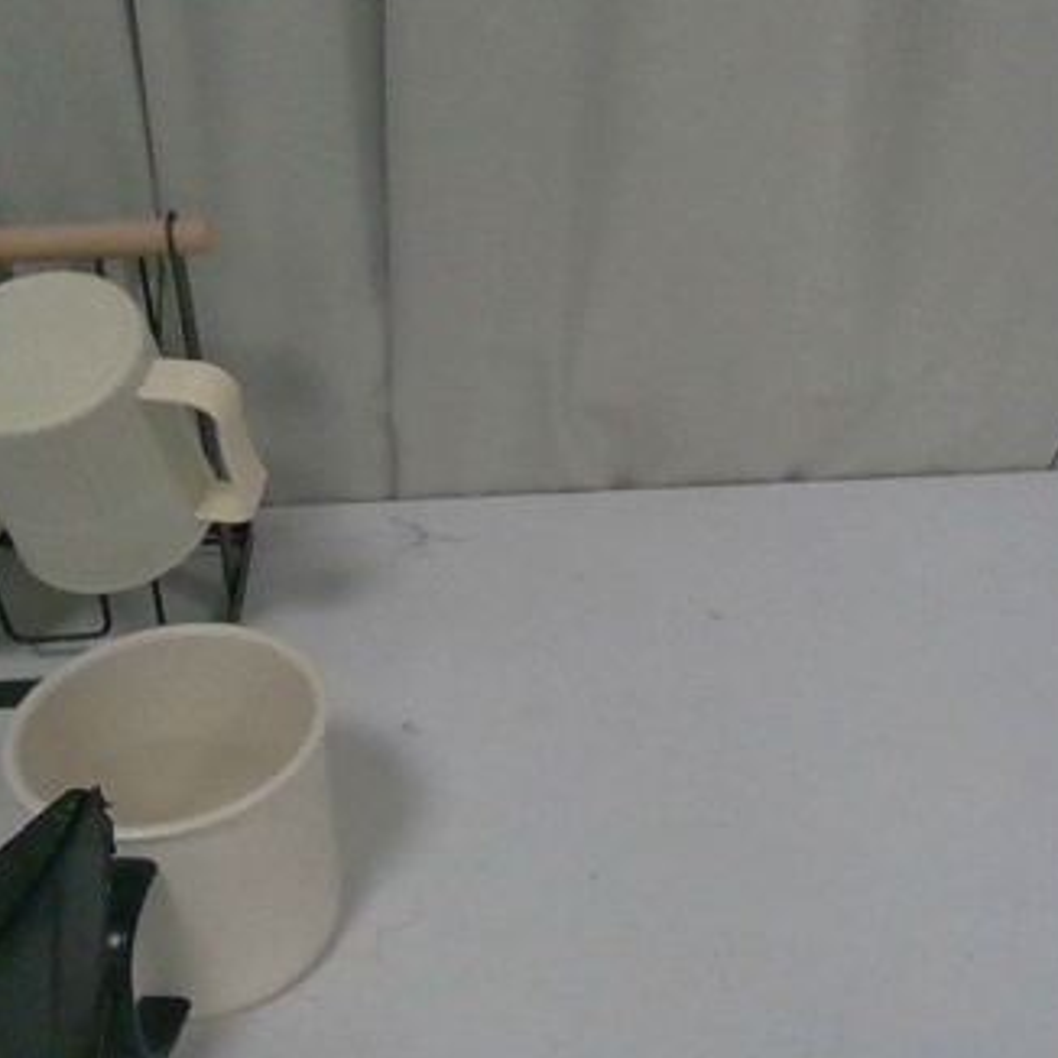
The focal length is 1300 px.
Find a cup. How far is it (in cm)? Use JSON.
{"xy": [196, 725], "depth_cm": 43.5}
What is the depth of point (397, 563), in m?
0.60
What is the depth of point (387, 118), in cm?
51.2
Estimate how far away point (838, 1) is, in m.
0.50
